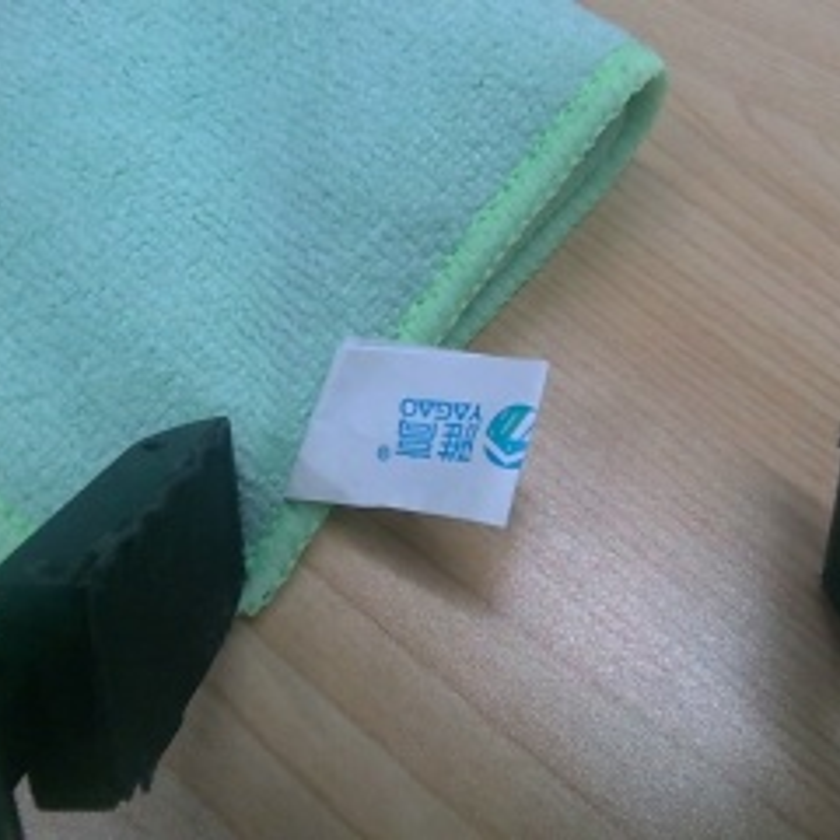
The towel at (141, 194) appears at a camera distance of 10.4 cm.
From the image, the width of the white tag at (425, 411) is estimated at 2.7 cm.
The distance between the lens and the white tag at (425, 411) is 8.9 cm.
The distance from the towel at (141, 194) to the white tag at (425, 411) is 5.2 cm.
